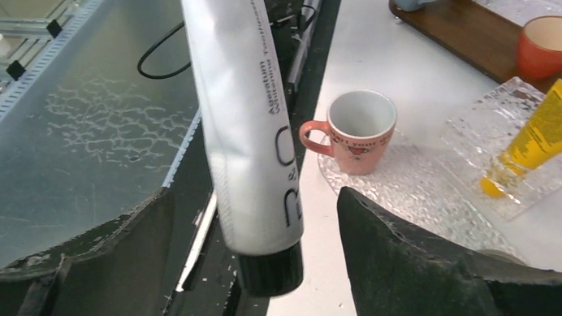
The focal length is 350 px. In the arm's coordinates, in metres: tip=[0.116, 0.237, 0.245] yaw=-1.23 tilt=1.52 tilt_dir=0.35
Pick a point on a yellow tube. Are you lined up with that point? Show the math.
Yellow tube: pixel (559, 123)
Going straight down, the gripper lands at: (256, 194)
Offset right in the image ~ 0.219 m
Offset up in the image ~ 0.103 m
Image right, in the arm's axes = (cos(yaw), sin(yaw)) = (cos(-1.23), sin(-1.23)) = (0.334, -0.942)
Image up, in the arm's axes = (-sin(yaw), cos(yaw)) = (0.942, 0.334)
Move = offset right * image right + offset up * image up = 0.219 * (0.334, -0.942) + 0.103 * (0.942, 0.334) = (0.170, -0.172) m
Goal = tip + move = (0.116, 0.237) + (0.170, -0.172) = (0.286, 0.065) m
Length of the move = sqrt(0.170**2 + (-0.172)**2) = 0.242 m
Lined up (within 0.02 m)? 0.242 >= 0.02, so no
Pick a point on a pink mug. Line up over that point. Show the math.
Pink mug: pixel (359, 125)
Going straight down, the gripper lands at: (256, 194)
Offset right in the image ~ 0.083 m
Offset up in the image ~ 0.182 m
Image right, in the arm's axes = (cos(yaw), sin(yaw)) = (cos(-1.23), sin(-1.23)) = (0.334, -0.942)
Image up, in the arm's axes = (-sin(yaw), cos(yaw)) = (0.942, 0.334)
Move = offset right * image right + offset up * image up = 0.083 * (0.334, -0.942) + 0.182 * (0.942, 0.334) = (0.199, -0.017) m
Goal = tip + move = (0.116, 0.237) + (0.199, -0.017) = (0.315, 0.220) m
Length of the move = sqrt(0.199**2 + (-0.017)**2) = 0.200 m
Lined up to begin with (within 0.02 m)? 0.200 >= 0.02, so no
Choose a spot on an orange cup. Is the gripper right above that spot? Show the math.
Orange cup: pixel (555, 40)
Going straight down, the gripper lands at: (256, 194)
Offset right in the image ~ 0.310 m
Offset up in the image ~ 0.259 m
Image right, in the arm's axes = (cos(yaw), sin(yaw)) = (cos(-1.23), sin(-1.23)) = (0.334, -0.942)
Image up, in the arm's axes = (-sin(yaw), cos(yaw)) = (0.942, 0.334)
Move = offset right * image right + offset up * image up = 0.310 * (0.334, -0.942) + 0.259 * (0.942, 0.334) = (0.348, -0.206) m
Goal = tip + move = (0.116, 0.237) + (0.348, -0.206) = (0.464, 0.031) m
Length of the move = sqrt(0.348**2 + (-0.206)**2) = 0.404 m
Lined up (within 0.02 m)? 0.404 >= 0.02, so no
